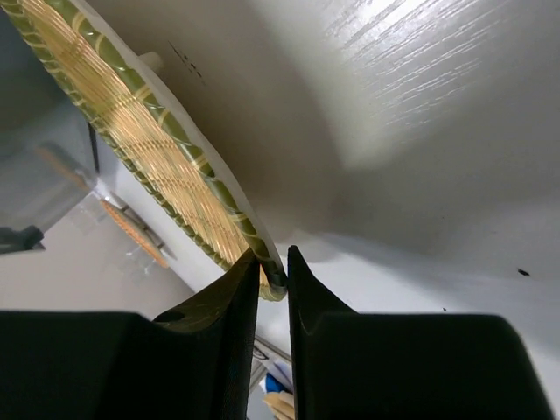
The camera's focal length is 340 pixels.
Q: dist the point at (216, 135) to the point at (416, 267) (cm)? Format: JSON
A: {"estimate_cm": 9.8}
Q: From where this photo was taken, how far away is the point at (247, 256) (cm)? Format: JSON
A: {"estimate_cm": 12.5}
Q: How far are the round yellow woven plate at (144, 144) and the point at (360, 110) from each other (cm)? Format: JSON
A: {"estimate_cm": 13.1}
